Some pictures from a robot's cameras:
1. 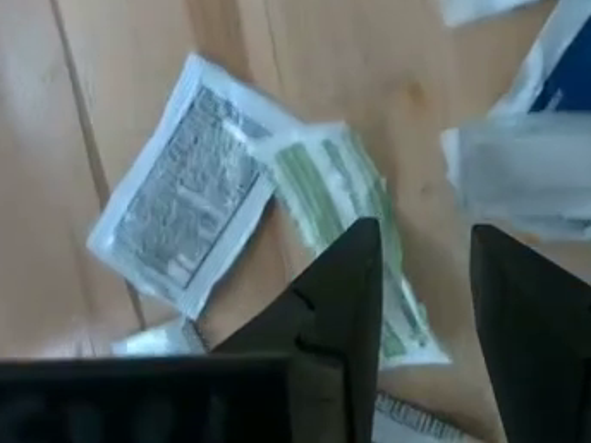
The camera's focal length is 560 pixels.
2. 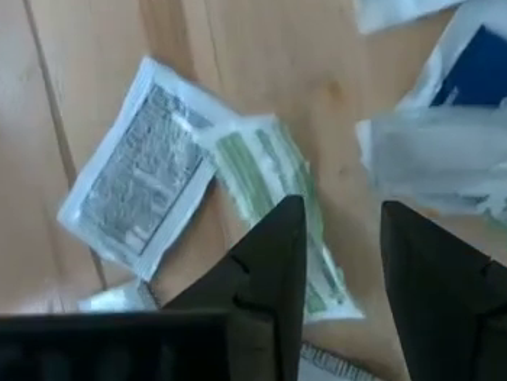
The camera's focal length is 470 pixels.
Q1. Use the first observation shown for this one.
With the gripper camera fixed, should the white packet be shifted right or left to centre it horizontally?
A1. right

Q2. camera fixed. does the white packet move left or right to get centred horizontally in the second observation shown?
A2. right

